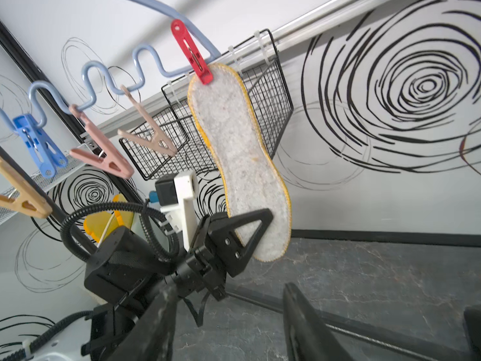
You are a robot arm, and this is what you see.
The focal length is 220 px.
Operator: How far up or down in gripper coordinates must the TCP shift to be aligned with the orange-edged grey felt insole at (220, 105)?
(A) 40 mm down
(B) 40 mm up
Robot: (B)
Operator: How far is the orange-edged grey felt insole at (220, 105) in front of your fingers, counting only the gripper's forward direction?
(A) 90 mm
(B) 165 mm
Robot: (B)
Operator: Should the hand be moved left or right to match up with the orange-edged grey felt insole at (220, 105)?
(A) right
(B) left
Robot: (B)
